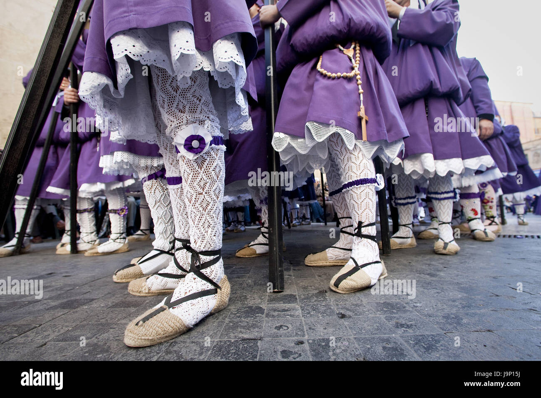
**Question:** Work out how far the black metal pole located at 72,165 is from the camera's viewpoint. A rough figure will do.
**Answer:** 1.9 m

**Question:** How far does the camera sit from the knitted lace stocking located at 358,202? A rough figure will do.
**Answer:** 1.0 m

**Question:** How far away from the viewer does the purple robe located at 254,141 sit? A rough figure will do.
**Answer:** 1.5 m

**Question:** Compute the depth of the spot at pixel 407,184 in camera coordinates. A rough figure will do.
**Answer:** 1.8 m

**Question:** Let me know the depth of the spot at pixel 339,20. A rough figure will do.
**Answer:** 1.0 m

